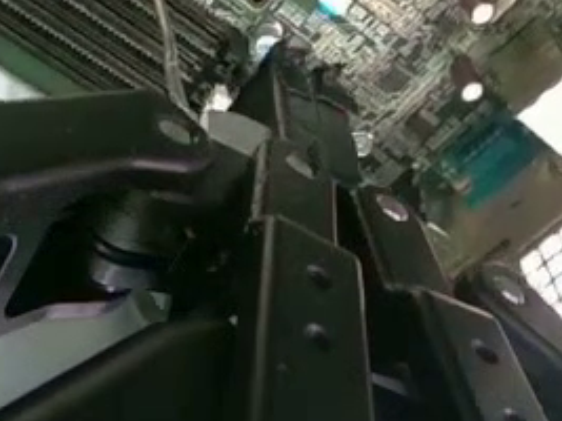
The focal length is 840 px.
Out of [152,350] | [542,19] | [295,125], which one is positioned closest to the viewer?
[152,350]

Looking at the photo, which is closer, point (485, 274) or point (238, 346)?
point (238, 346)

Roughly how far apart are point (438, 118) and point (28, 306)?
15.4 centimetres

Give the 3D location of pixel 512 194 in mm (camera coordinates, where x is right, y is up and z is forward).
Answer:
(61, 4, 224)

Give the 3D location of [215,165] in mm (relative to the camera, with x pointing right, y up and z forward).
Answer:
(-9, 6, 117)

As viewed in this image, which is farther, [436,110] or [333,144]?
[436,110]

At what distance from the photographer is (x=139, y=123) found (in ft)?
0.347

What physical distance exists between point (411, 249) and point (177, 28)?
0.114m

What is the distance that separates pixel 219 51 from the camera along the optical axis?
210 millimetres

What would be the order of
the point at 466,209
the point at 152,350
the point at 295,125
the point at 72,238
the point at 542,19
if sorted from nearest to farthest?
the point at 152,350 < the point at 72,238 < the point at 295,125 < the point at 542,19 < the point at 466,209

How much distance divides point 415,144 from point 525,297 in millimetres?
121

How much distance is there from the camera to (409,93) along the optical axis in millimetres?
225

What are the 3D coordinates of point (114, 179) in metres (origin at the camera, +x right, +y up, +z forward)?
(-0.020, 0.004, 0.099)

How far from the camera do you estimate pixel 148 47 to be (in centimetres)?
21.2

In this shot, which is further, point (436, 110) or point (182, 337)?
point (436, 110)

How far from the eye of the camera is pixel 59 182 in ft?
0.302

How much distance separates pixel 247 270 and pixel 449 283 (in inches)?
1.28

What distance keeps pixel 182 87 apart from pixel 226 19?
0.021 m

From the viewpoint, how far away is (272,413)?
0.071m

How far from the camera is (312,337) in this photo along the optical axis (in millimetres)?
85

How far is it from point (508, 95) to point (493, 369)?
127mm

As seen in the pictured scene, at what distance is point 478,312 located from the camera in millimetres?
102

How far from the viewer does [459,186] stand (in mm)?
238
